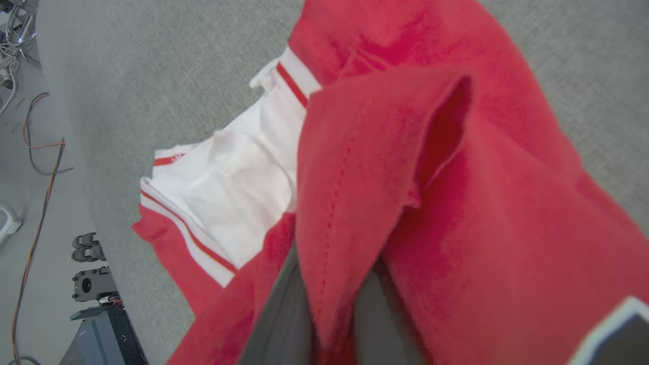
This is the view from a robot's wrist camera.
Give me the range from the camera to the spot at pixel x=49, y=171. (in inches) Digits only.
26.8
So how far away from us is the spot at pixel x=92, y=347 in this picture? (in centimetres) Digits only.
33.3
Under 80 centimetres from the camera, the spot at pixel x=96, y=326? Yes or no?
Yes
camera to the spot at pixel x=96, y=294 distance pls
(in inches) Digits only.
14.7
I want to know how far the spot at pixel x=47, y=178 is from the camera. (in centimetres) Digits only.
67.9
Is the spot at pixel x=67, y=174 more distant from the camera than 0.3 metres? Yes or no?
Yes
